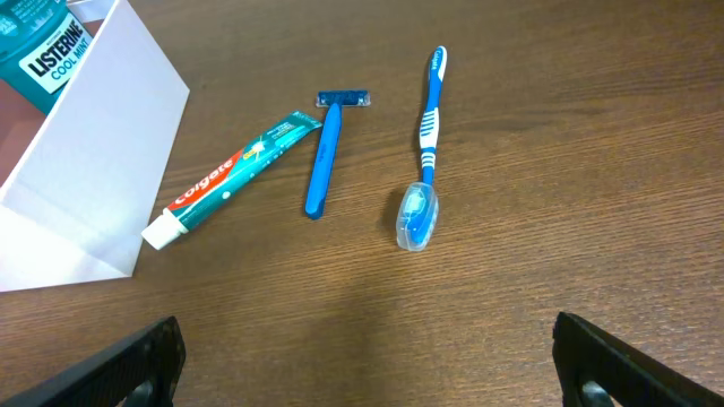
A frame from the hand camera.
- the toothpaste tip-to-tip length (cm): 14.2
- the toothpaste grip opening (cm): 2.2
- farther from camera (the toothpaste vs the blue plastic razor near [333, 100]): blue plastic razor
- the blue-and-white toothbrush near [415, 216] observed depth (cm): 20.7
